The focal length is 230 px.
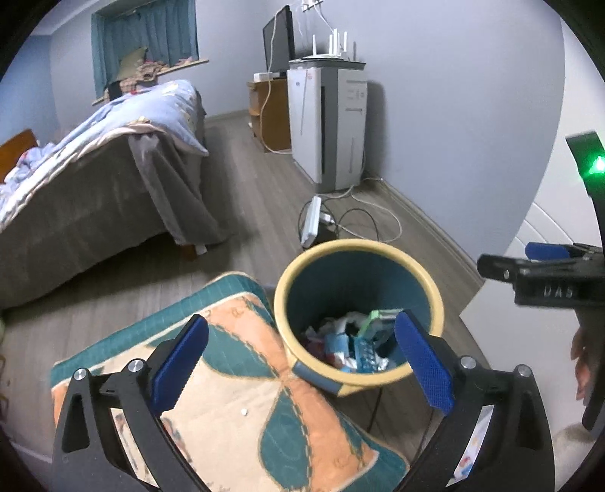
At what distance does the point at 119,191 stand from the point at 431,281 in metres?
0.802

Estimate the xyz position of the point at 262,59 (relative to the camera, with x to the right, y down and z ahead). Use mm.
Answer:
(-505, -2383, 2170)

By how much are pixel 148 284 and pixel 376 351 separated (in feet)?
2.453

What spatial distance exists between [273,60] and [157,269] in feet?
4.278

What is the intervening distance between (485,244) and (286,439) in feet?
2.335

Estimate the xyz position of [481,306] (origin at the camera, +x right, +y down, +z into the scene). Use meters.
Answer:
(0.462, 0.146, 0.463)

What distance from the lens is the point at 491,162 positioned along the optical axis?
44.7cm

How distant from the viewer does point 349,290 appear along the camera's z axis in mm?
486

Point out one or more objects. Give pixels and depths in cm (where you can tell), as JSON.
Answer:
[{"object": "power strip", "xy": [312, 223], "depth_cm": 77.8}, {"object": "air purifier", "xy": [329, 125], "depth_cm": 83.1}, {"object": "round trash bin", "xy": [431, 295], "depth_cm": 32.6}, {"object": "bed", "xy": [95, 182]}]

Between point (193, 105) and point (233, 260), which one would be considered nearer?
point (233, 260)

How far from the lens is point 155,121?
0.495 metres

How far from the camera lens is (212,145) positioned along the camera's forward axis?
1.714 m

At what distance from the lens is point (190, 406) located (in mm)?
240

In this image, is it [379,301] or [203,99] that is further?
[203,99]

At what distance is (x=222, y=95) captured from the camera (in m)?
2.353

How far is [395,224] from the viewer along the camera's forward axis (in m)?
0.863

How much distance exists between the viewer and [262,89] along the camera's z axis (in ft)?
3.836
